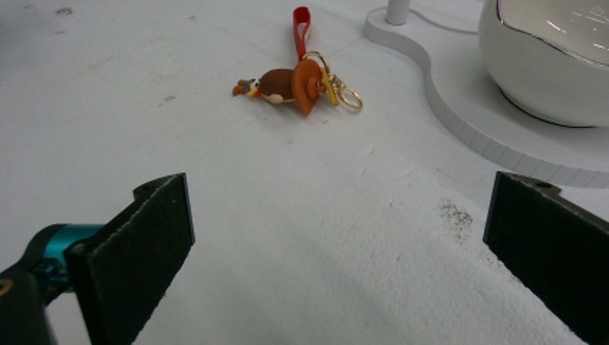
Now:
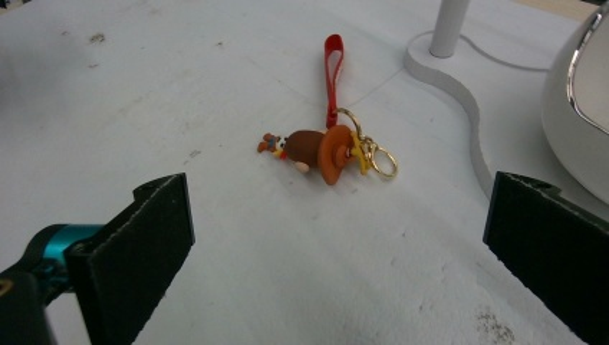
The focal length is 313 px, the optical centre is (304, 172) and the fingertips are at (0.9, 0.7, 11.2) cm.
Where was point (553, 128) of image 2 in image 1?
[492, 56]
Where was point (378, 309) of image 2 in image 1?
[352, 208]
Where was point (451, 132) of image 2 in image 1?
[408, 80]
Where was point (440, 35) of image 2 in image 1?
[393, 7]
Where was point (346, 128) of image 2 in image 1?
[316, 64]
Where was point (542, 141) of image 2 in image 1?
[485, 81]
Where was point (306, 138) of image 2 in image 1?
[279, 74]
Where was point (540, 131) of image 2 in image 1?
[484, 72]
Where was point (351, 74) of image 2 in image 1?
[317, 39]
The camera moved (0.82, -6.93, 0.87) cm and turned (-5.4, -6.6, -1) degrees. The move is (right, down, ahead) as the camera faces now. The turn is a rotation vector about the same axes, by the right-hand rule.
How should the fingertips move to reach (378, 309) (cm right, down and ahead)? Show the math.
Match in image 1: (352, 208)
Lens distortion: small
Without the rotation = (352, 208) rotated by (5.4, 6.6, 1) degrees = (389, 180)
Disparity in y = 180 − 309 = -129 px
Pixels from centre = 180 − 172 = 8 px
Depth = (focal length × move down − pixels from centre × move ahead) ÷ disparity = (313 × (-6.93) − 8 × 0.87) ÷ (-129) = (-2169.09 − 6.96) ÷ (-129) = -2176.05 ÷ (-129) = 16.9 cm
Right of the camera = (x − centre x) × depth ÷ focal length = (378 − 304) × 16.9 ÷ 313 = 4.0 cm
Down from the camera = (y − centre y) × depth ÷ focal length = (309 − 172) × 16.9 ÷ 313 = 7.4 cm
Offset = (right, down, depth) − fingertips = (4.0, 7.4, 16.9) − (0.9, 0.7, 11.2) = (3.1, 6.7, 5.7) cm
If I closed now, would that point be between the fingertips? no
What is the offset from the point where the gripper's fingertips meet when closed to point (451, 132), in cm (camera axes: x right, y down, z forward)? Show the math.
Match in image 1: (408, 80)
Lens distortion: small
Without the rotation = (408, 80) rotated by (5.4, 6.6, 1) degrees = (456, 44)
Disparity in y = 44 − 132 = -88 px
Pixels from centre = 44 − 172 = -128 px
Depth = (focal length × move down − pixels from centre × move ahead) ÷ disparity = (313 × (-6.93) − (-128) × 0.87) ÷ (-88) = (-2169.09 − (-111.36)) ÷ (-88) = -2057.73 ÷ (-88) = 23.4 cm
Right of the camera = (x − centre x) × depth ÷ focal length = (451 − 304) × 23.4 ÷ 313 = 11.0 cm
Down from the camera = (y − centre y) × depth ÷ focal length = (132 − 172) × 23.4 ÷ 313 = -3.0 cm
Offset = (right, down, depth) − fingertips = (11.0, -3.0, 23.4) − (0.9, 0.7, 11.2) = (10.1, -3.7, 12.2) cm
If I closed now, would that point be between the fingertips? no
